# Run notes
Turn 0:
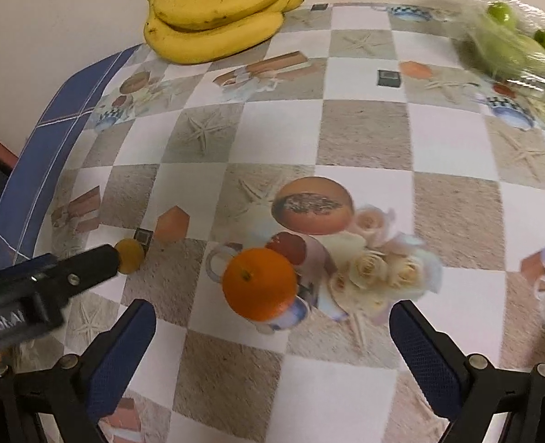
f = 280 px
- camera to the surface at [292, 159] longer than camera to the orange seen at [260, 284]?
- yes
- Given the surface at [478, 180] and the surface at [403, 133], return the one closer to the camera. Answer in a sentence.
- The surface at [478, 180] is nearer the lens.
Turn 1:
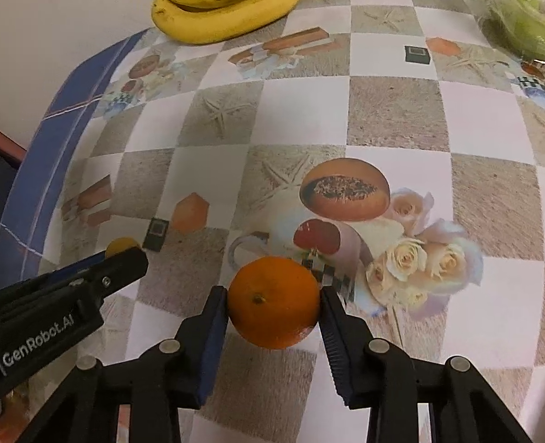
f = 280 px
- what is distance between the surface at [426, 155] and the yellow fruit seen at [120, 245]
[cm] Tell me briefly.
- Roughly 19.4cm in a straight line.
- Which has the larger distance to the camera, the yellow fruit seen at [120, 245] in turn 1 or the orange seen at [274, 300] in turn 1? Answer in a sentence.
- The yellow fruit is more distant.
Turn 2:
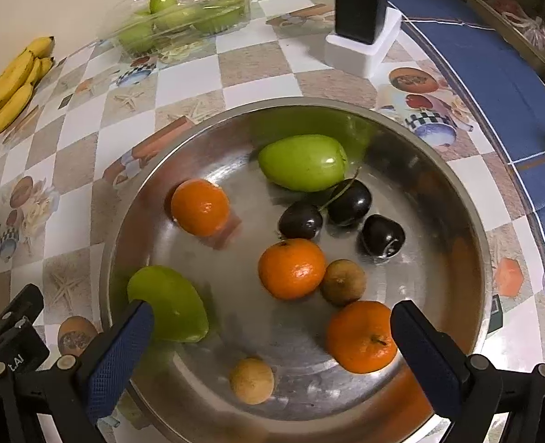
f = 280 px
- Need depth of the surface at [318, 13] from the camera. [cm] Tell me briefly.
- Around 26.9cm.
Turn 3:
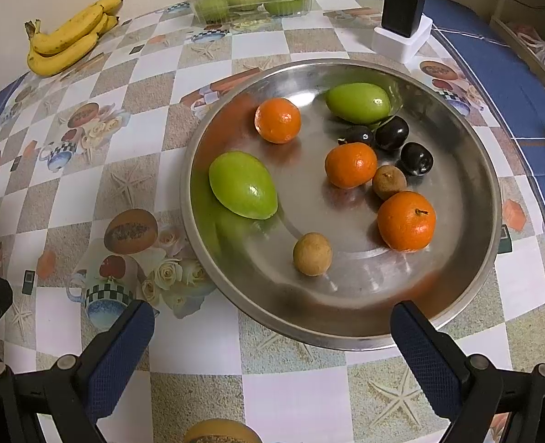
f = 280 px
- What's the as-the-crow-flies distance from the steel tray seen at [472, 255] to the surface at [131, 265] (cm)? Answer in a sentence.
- That's roughly 24.9cm.
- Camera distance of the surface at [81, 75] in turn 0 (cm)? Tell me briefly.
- Around 41.2cm.
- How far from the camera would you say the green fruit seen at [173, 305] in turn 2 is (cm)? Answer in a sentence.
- Its depth is about 14.0cm.
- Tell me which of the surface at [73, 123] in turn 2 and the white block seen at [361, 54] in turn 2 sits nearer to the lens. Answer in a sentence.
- The white block seen at [361, 54] in turn 2 is the nearer one.
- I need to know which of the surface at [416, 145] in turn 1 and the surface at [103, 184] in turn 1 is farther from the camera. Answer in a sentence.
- That's the surface at [103, 184] in turn 1.
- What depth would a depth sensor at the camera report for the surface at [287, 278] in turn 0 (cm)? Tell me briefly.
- Roughly 14.2cm.
